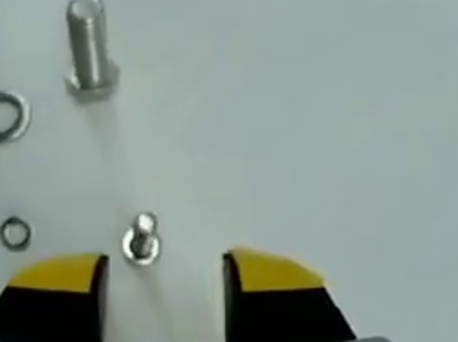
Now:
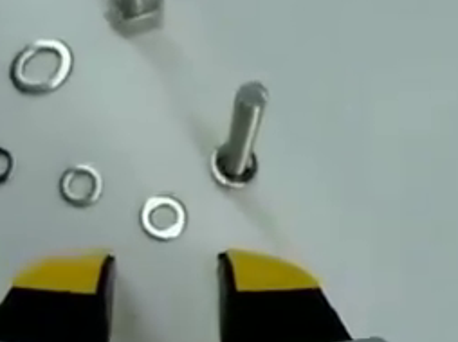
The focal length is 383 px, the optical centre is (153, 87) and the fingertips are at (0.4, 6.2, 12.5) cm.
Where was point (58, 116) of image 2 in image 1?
[10, 166]
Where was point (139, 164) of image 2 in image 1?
[68, 226]
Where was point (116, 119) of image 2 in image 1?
[56, 182]
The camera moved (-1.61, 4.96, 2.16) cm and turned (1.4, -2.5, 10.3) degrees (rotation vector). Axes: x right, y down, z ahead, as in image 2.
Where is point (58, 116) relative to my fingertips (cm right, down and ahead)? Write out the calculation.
In image 1: (10, 166)
Lens distortion: too large to triangulate
Depth by eye ~ 18.3 cm
Right of the camera = (x - centre x) * depth / focal length = (58 - 153) * 18.3 / 383 = -4.5 cm
Down from the camera = (y - centre y) * depth / focal length = (116 - 87) * 18.3 / 383 = 1.4 cm
From the fingertips = (right, down, depth) - fingertips = (-4.5, 1.4, 18.3) - (0.4, 6.2, 12.5) = (-4.9, -4.8, 5.8) cm
Between the fingers? no
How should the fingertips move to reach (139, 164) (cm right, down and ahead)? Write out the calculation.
In image 1: (68, 226)
Lens distortion: too large to triangulate
Depth by eye ~ 16.5 cm
Right of the camera = (x - centre x) * depth / focal length = (139 - 153) * 16.5 / 383 = -0.6 cm
Down from the camera = (y - centre y) * depth / focal length = (164 - 87) * 16.5 / 383 = 3.3 cm
From the fingertips = (right, down, depth) - fingertips = (-0.6, 3.3, 16.5) - (0.4, 6.2, 12.5) = (-1.0, -2.9, 4.0) cm
Between the fingers? no
